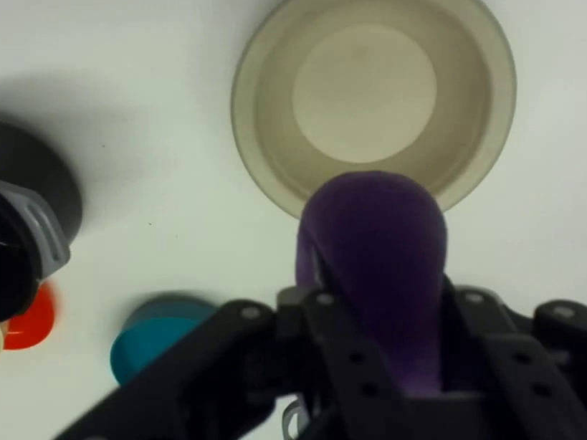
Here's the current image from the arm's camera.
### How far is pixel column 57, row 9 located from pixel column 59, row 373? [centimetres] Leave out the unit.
31.9

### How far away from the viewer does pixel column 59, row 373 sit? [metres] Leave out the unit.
0.469

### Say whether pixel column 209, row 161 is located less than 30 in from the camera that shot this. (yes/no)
yes

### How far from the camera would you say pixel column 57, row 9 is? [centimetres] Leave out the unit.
30.7

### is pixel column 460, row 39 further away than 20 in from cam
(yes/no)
no

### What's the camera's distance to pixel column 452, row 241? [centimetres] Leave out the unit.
38.7

